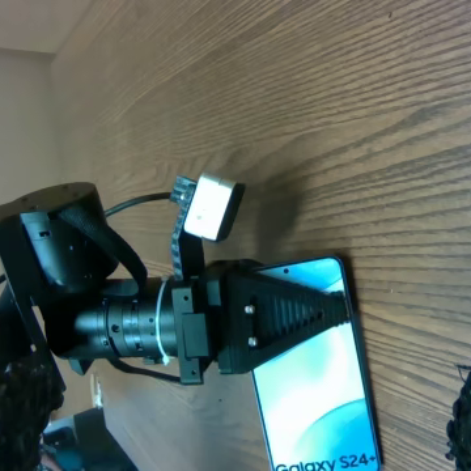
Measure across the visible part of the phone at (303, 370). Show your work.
True size: about 7.9 cm
Opposite edges: (254, 378), (364, 361)
Size in the image = sqrt((364 - 254)^2 + (378 - 361)^2) = 111 px
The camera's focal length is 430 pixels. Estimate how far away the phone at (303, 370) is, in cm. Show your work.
Depth = focal length * true size / size in the image = 430 * 7.9 / 111 = 30.6 cm
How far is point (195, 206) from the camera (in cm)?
27.2
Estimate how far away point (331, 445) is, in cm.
29.5
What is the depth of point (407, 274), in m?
0.26
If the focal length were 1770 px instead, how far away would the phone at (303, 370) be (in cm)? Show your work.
Depth = focal length * true size / size in the image = 1770 * 7.9 / 111 = 126.0 cm
